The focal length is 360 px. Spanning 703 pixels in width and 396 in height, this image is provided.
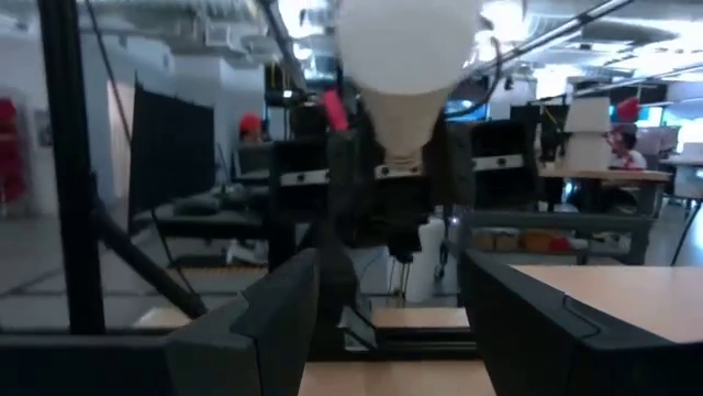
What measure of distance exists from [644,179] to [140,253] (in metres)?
2.818

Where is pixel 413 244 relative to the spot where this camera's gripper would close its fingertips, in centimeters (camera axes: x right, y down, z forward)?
(4.8, 2.7, 24.8)

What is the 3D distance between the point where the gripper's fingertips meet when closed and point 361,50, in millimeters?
83

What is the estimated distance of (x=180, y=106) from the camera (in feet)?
14.114

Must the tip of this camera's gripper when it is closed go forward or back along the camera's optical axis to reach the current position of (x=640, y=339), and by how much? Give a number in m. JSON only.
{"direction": "back", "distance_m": 0.051}

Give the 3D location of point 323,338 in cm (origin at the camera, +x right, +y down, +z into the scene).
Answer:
(-5.0, 22.4, 57.2)

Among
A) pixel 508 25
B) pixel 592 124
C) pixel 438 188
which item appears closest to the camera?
pixel 438 188

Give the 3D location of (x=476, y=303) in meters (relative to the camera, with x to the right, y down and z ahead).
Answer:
(0.032, 0.027, 0.093)

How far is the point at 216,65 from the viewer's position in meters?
5.146

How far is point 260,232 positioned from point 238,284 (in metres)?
1.994

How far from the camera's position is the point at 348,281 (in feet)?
1.830

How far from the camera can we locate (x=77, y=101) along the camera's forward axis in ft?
1.601

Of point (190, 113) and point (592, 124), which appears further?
point (190, 113)

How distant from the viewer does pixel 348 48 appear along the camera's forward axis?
0.456ft

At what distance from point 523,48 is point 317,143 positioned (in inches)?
207.76

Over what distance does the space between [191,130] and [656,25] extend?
6.195m

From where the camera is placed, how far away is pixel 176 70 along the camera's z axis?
16.880ft

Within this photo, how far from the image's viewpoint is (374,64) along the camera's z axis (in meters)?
0.140

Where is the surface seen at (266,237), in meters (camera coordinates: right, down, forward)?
(-0.242, 0.104, 0.976)

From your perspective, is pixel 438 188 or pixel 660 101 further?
pixel 660 101

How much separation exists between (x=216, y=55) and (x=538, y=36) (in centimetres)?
440.1

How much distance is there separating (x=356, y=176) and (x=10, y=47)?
19.336 ft

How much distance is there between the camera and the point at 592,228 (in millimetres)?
2379

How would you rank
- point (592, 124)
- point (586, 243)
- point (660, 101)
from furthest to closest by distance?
point (660, 101) > point (586, 243) > point (592, 124)

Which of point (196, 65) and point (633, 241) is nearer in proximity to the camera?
point (633, 241)

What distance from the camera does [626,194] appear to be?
2.577 meters

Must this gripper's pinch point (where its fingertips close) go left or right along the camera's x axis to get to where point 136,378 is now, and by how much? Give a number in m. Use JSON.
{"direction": "left", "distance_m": 0.033}
